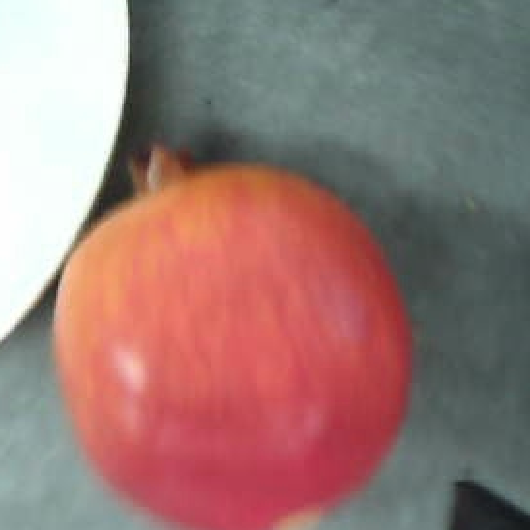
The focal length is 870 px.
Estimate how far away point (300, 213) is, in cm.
16.9
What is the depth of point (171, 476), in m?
0.17
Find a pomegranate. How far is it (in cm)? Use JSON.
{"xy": [231, 325], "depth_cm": 15.7}
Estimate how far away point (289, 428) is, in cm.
16.0
